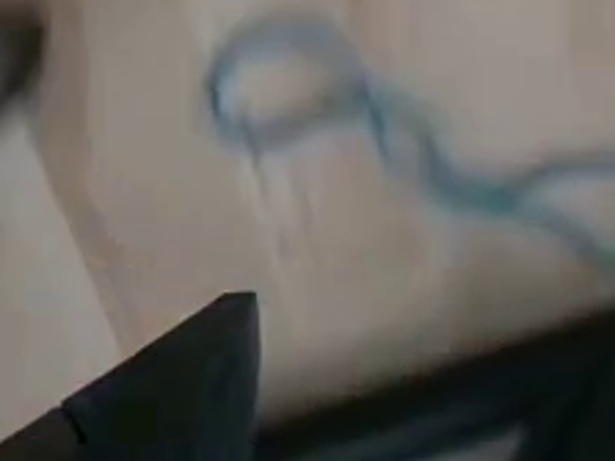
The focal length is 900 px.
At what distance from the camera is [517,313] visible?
0.873 feet

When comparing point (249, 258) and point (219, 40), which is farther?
point (249, 258)

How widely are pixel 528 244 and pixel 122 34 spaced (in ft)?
0.41

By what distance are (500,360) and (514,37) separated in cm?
9.9

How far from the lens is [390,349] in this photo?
0.26 metres

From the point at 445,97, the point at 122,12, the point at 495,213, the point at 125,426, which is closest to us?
the point at 125,426

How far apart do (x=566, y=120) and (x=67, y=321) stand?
0.464 ft

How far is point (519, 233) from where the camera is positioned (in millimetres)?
252

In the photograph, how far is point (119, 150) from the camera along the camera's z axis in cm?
21.8

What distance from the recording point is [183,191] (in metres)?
0.23

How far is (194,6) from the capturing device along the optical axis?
8.05 inches

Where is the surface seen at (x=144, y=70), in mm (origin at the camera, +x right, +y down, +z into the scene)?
(-37, -37, 209)

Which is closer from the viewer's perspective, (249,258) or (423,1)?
(423,1)

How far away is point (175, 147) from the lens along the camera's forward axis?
8.67 inches

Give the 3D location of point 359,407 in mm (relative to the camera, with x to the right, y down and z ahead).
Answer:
(16, 52, 268)

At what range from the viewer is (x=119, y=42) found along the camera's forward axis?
0.674ft

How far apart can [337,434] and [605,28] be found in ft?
0.45

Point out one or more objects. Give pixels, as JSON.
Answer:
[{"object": "blue band", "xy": [434, 164]}]
